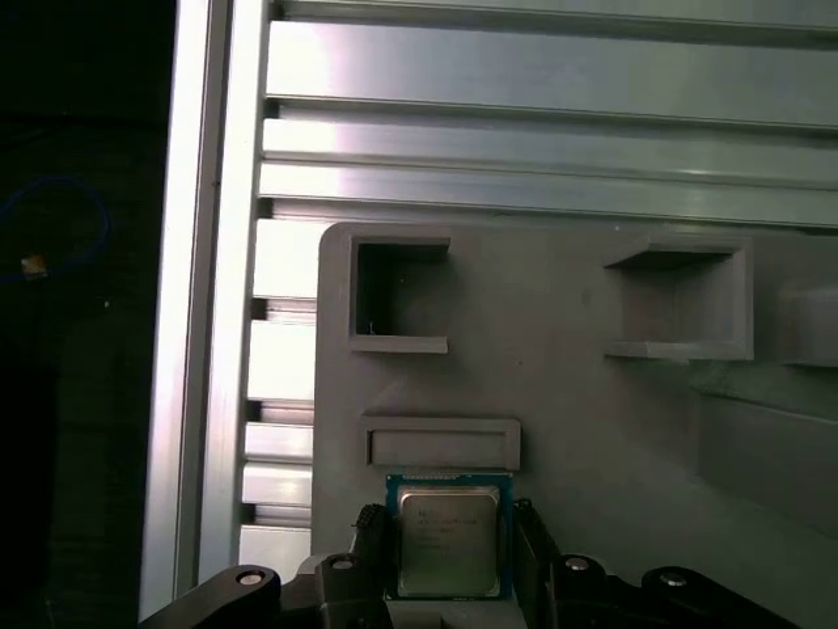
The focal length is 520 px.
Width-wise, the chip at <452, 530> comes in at 1.2 in.
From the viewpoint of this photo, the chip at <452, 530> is 5.7 in away.
